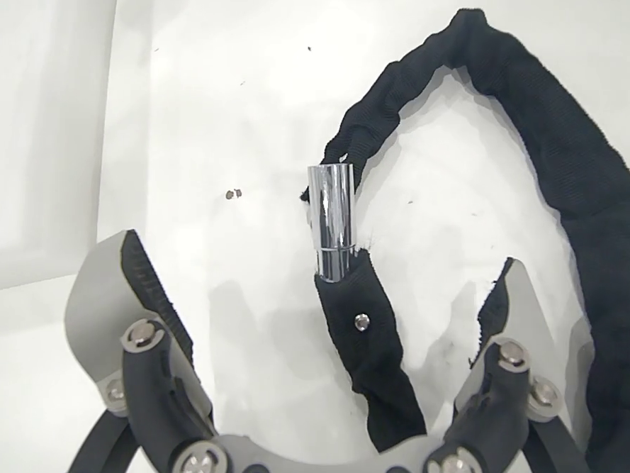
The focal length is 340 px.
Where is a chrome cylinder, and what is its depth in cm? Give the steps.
Position in the image: (334, 221)
Endpoints: (329, 164), (336, 282)
Size in pixels = sqrt((336 - 329)**2 + (282 - 164)**2) = 118 px
Real size ~ 4.8 cm
Depth = focal length * real size / size in pixels = 340 * 4.8 / 118 = 13.8 cm
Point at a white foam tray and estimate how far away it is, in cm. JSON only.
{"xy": [2, 75], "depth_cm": 20.2}
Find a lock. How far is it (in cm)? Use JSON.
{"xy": [606, 204], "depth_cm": 13.4}
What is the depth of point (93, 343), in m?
0.08
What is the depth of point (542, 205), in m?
0.16
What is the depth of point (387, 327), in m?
0.14
